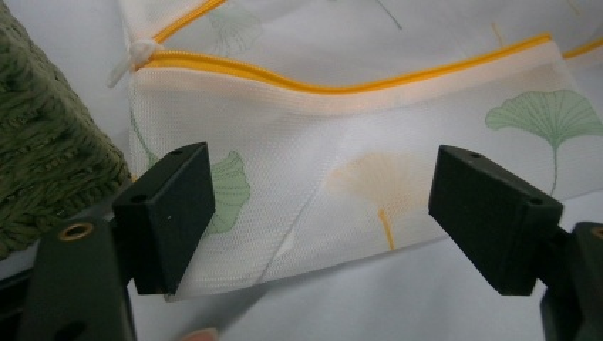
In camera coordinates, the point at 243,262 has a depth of 11 centimeters.
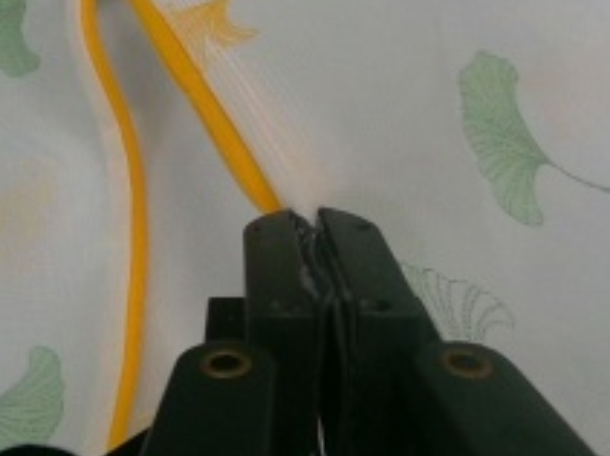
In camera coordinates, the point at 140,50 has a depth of 27 centimeters.
